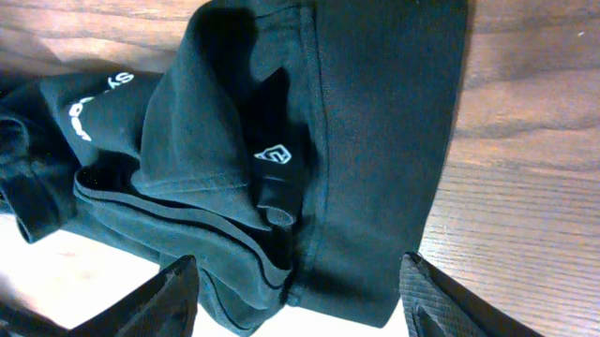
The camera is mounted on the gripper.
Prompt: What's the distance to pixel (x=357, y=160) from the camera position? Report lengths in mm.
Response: 157 millimeters

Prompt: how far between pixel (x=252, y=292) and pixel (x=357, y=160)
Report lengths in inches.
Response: 3.9 inches

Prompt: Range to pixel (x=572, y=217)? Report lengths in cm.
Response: 14.6 centimeters

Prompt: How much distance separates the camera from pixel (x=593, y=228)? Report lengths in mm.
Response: 146 millimeters

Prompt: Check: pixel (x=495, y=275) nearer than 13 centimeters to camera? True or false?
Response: false

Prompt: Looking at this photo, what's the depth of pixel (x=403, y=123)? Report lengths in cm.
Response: 14.5 centimeters

